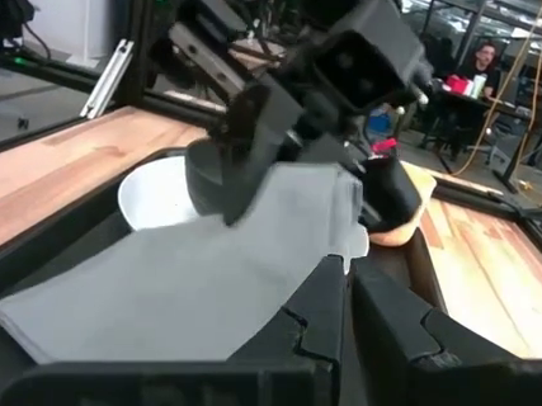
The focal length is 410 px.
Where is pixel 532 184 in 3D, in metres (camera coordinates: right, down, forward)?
(2.945, -0.210, 4.398)

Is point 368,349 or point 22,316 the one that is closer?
point 368,349

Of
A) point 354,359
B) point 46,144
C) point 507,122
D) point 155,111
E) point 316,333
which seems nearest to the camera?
point 316,333

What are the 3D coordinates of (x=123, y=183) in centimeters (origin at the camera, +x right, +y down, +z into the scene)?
(-14.2, -1.9, 42.0)

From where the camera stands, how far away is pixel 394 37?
21.9 centimetres

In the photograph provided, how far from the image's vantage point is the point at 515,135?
4.240m

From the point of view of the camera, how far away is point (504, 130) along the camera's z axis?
14.039 feet

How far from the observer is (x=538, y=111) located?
4211 millimetres

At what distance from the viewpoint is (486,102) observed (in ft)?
12.807

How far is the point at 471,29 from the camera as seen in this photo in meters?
4.016

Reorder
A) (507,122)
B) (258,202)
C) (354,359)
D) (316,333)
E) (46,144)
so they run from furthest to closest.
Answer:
1. (507,122)
2. (46,144)
3. (354,359)
4. (258,202)
5. (316,333)

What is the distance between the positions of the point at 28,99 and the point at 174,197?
133.70 inches

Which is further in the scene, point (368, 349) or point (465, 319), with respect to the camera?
point (465, 319)

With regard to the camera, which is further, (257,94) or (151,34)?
(151,34)

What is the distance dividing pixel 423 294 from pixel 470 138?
427.9 centimetres

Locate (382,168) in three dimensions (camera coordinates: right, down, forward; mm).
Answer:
(69, -22, 252)

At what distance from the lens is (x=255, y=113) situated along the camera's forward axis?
227 mm

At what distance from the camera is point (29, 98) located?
333.2 cm

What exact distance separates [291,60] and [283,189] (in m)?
0.087

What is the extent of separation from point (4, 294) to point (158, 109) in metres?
0.503

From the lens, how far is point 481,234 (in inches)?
24.52

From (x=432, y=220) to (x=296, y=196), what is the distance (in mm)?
487

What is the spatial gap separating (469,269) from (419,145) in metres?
4.187
